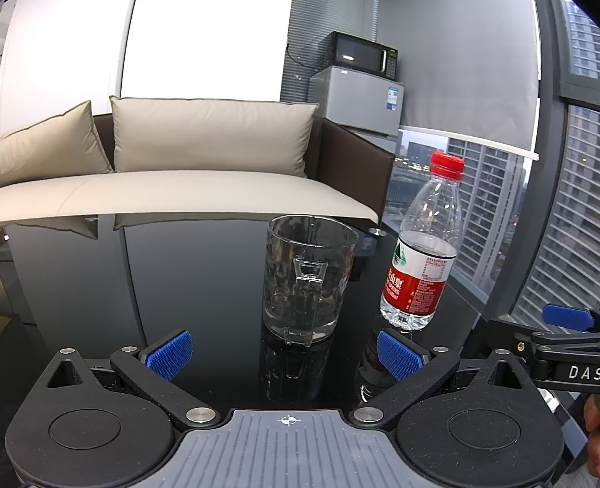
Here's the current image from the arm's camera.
The estimated depth of the spot at (464, 208) from the camera is 49 inches.
Taking depth into account, the spot at (74, 311) and the spot at (401, 242) are 13 inches apart.
In this image, the depth of the spot at (134, 280) is roughly 12 inches.
The segment joining the spot at (402, 133) and the spot at (464, 208) has a length of 26 inches.
The range from the camera to the spot at (417, 131) is 59 inches.
Depth-wise, the spot at (402, 133) exceeds the spot at (74, 311) by 56 inches.
